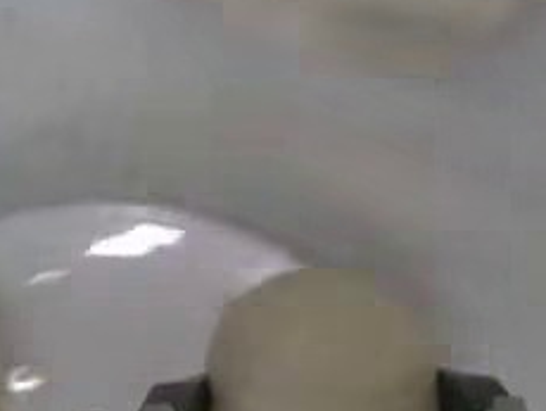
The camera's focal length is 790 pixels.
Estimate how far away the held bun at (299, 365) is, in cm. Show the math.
Actual span ≈ 6.8 cm
Edge pixels: (208, 368), (435, 363)
Span in the image = √((435 − 208)² + (368 − 363)²) = 227 px
Depth = focal length × actual span / span in the image = 790 × 6.8 / 227 = 23.7 cm
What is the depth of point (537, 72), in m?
0.40
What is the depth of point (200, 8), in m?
0.38
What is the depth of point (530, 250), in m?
0.39
